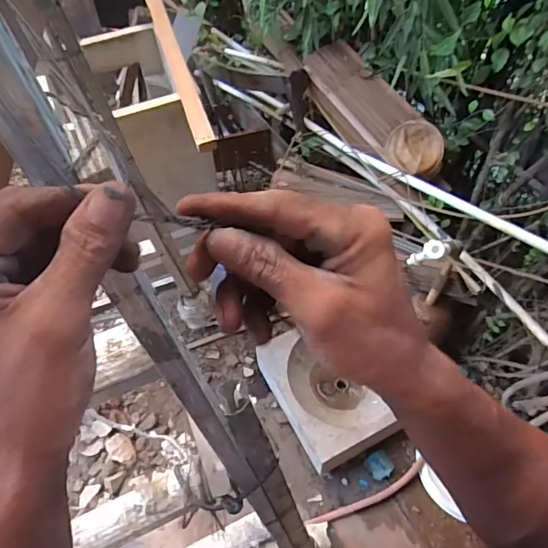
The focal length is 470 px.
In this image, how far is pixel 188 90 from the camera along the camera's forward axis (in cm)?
123.5

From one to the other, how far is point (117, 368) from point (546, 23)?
3.500ft

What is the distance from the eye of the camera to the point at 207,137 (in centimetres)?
114.4

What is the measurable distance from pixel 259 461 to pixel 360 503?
2.922 ft

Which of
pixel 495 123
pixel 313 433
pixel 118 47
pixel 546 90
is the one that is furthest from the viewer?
pixel 118 47

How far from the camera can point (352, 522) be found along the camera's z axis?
53.55 inches

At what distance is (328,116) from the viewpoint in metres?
1.478

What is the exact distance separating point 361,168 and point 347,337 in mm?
1271

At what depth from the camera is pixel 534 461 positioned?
298 mm

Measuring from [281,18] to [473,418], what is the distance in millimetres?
1633

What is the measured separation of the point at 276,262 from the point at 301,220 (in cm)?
2.4

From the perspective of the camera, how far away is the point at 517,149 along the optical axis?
1.155 meters

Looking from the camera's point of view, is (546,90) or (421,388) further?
(546,90)

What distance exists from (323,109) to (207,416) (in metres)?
1.218

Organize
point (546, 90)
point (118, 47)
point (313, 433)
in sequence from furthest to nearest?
1. point (118, 47)
2. point (313, 433)
3. point (546, 90)

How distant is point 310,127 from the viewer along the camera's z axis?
60.31 inches

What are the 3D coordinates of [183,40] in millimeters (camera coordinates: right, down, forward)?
(-349, -895, 1811)

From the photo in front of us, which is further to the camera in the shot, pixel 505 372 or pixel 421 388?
pixel 505 372

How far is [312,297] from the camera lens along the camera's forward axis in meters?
0.222

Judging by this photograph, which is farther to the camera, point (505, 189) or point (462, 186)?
point (462, 186)

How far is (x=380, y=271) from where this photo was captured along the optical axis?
0.761 feet

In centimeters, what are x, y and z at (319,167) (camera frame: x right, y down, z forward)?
(15.6, -36.9, 162.9)

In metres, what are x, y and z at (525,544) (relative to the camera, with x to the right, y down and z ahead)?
(0.163, 0.175, 0.306)
